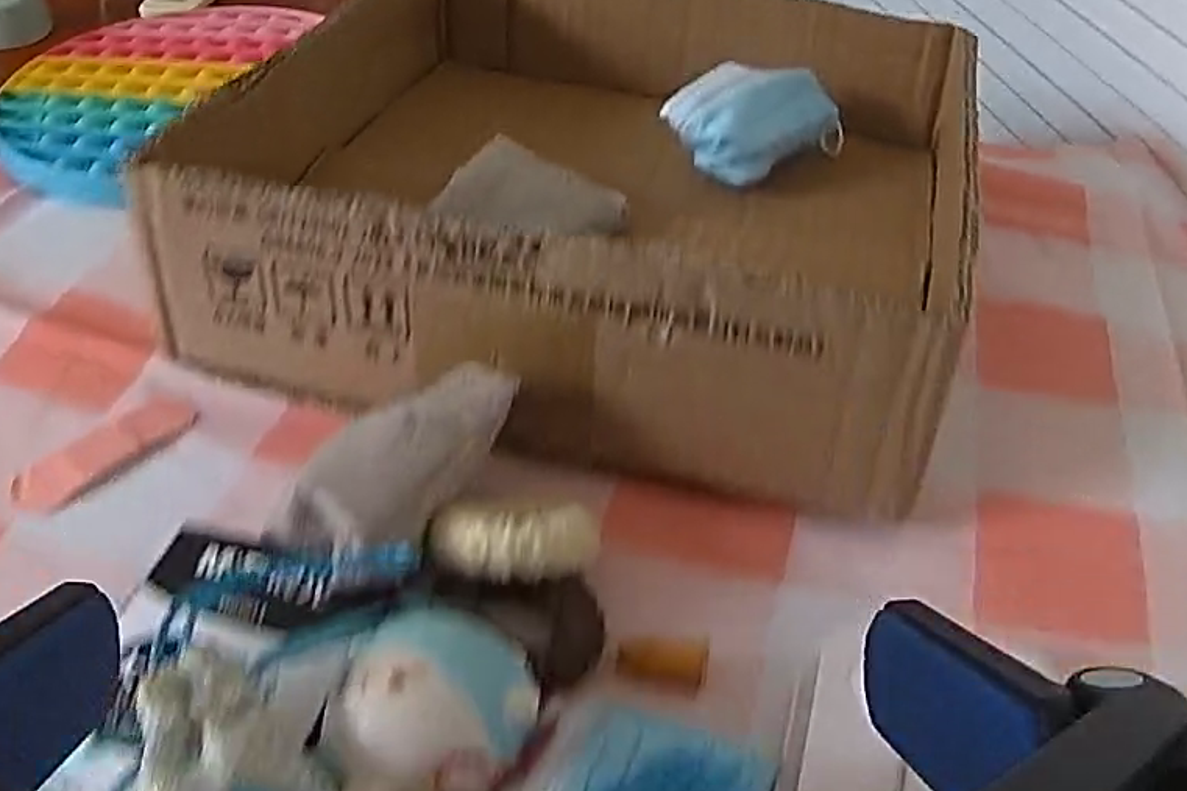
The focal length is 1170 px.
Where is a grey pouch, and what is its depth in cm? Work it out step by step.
Pixel: (532, 184)
Edge pixels: (456, 171), (623, 226)
Apparent size = √((623 - 456)² + (226 - 171)²) = 176 px
Real size ≈ 6.3 cm
Distance = focal length · real size / apparent size = 1170 · 6.3 / 176 = 41.9 cm
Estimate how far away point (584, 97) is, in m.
0.54
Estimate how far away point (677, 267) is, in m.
0.30
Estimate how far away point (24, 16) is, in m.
0.76
